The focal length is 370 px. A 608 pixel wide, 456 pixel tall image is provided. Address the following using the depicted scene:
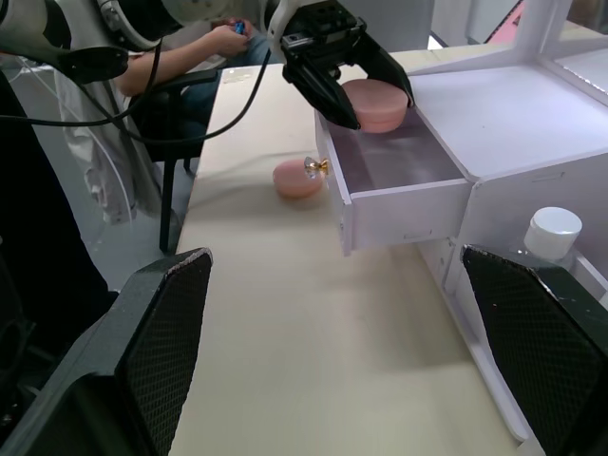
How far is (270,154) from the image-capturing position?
501 millimetres

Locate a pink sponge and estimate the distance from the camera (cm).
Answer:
(376, 104), 29.0 cm

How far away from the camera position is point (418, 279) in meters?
0.339

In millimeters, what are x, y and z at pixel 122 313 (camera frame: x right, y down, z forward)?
(-32, 15, 65)

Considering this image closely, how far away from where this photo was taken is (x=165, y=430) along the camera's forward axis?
0.227 ft

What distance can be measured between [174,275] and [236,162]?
43.2 centimetres

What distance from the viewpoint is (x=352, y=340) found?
0.302 metres

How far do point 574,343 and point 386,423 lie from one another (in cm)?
22.5

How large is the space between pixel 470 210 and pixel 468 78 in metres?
0.161

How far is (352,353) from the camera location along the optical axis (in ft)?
0.965

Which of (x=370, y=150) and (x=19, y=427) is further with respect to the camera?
(x=370, y=150)

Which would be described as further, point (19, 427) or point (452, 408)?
point (452, 408)

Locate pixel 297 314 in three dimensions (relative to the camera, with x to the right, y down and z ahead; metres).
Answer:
(-0.007, 0.076, 0.323)

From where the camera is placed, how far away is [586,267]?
213 mm

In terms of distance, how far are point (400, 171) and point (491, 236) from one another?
0.293 feet

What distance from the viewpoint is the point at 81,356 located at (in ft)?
0.191

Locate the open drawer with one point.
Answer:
(404, 185)

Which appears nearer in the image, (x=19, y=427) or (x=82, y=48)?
(x=19, y=427)

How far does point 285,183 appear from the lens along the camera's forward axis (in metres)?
0.429
